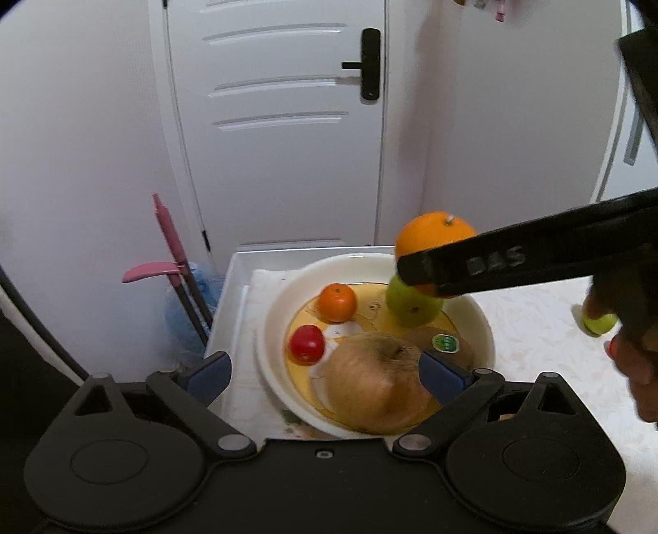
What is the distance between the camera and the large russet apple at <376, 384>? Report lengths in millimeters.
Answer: 168 mm.
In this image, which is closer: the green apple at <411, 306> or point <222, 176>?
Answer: The green apple at <411, 306>.
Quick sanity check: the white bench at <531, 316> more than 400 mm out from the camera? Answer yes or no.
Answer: No.
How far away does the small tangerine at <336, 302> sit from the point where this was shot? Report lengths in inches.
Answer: 10.7 in.
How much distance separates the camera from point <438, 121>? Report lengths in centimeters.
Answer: 93.7 cm.
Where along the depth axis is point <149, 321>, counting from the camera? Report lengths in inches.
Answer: 35.0 in.
